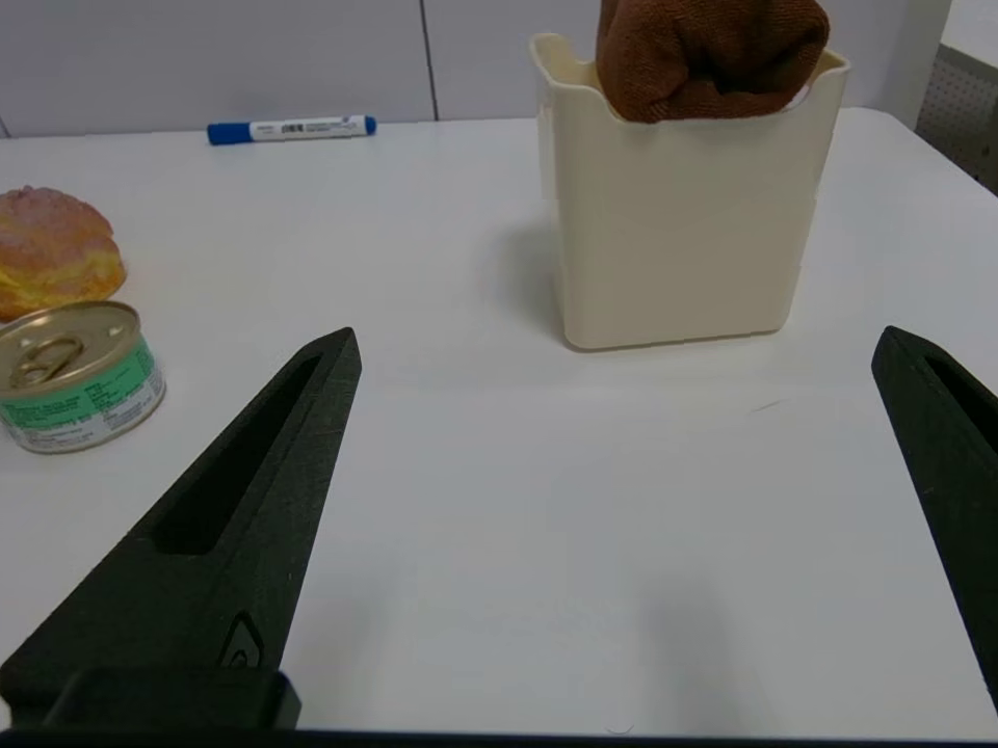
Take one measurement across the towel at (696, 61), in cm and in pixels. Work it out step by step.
Physical size ~ 8.1 cm
Edge pixels: (597, 61), (817, 61)
Apparent size = 817 - 597 = 220 px
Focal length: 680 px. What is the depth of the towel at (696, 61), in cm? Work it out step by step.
Depth = focal length * physical size / apparent size = 680 * 8.1 / 220 = 25.0 cm
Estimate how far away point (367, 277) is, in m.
0.390
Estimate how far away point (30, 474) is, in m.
0.273
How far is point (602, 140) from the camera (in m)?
0.253
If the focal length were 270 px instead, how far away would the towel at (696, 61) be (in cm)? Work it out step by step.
Depth = focal length * physical size / apparent size = 270 * 8.1 / 220 = 9.9 cm
